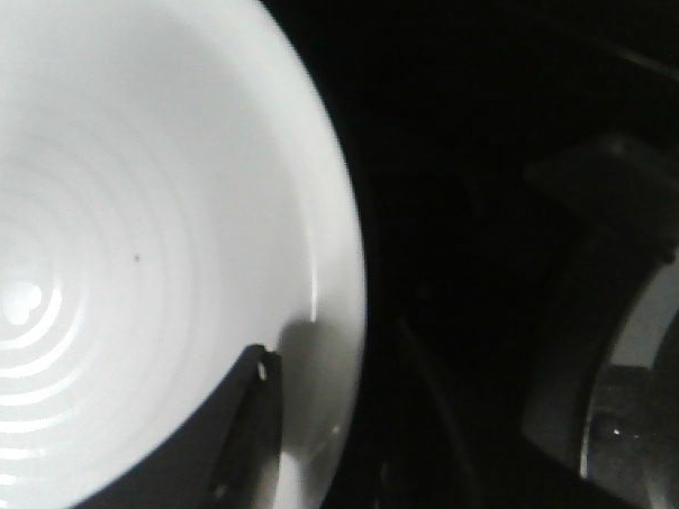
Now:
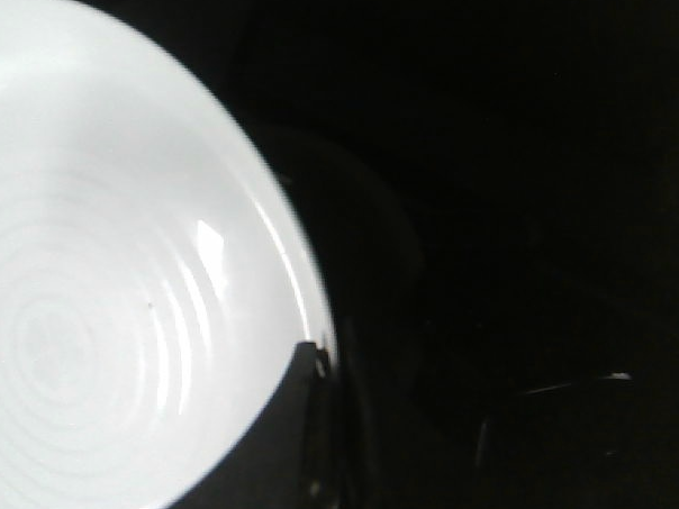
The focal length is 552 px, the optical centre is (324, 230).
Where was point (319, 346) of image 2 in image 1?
on the gripper
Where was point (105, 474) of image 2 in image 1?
out of view
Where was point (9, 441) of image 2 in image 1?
out of view
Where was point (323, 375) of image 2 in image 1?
on the gripper
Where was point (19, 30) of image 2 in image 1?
out of view
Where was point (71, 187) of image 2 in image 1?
out of view
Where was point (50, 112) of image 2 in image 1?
out of view
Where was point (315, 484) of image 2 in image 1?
on the gripper
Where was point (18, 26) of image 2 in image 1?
out of view
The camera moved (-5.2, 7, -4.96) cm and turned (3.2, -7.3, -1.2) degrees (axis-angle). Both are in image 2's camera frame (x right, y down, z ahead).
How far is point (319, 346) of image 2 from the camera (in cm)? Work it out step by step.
In image 1: it moves with the camera, so can't triangulate
Depth: about 10.9 cm
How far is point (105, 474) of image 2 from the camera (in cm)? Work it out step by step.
In image 1: out of view, so can't triangulate
Depth: about 14.4 cm
